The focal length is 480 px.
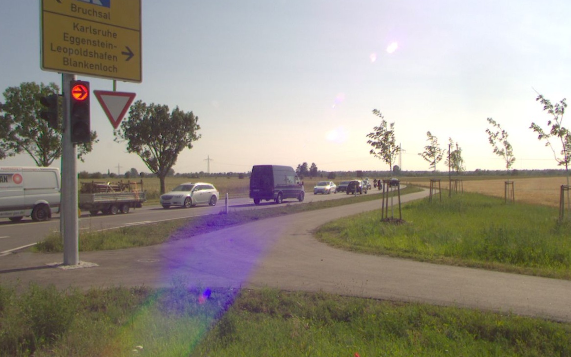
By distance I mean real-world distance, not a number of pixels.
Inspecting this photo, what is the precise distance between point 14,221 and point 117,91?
44.0 feet

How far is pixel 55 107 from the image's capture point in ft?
121

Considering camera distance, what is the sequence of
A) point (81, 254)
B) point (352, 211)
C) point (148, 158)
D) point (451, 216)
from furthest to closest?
point (148, 158)
point (352, 211)
point (451, 216)
point (81, 254)

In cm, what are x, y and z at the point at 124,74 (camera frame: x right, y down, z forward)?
(-328, -202, 966)

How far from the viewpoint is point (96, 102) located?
9.84m

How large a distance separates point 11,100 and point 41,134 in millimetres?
4352

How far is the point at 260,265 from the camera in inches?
397

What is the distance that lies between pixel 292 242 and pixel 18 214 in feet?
40.0

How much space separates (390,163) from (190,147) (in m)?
30.8

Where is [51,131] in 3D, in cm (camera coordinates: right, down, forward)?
(-1801, -344, 3626)

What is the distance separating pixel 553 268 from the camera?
10460 mm

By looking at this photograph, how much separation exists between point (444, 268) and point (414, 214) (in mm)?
16018

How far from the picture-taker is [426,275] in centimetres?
944

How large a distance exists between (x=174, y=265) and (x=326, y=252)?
168 inches

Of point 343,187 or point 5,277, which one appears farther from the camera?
point 343,187

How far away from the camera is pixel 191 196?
2944 centimetres

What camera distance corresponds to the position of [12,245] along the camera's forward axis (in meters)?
11.8

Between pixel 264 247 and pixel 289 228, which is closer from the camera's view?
pixel 264 247

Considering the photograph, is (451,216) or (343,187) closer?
(451,216)

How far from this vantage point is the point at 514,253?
11.2 m

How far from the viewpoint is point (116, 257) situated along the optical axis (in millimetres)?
10367

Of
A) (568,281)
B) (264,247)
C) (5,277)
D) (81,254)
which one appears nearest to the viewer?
(5,277)

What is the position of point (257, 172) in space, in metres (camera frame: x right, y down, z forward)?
(-1.91, -0.40, 32.14)
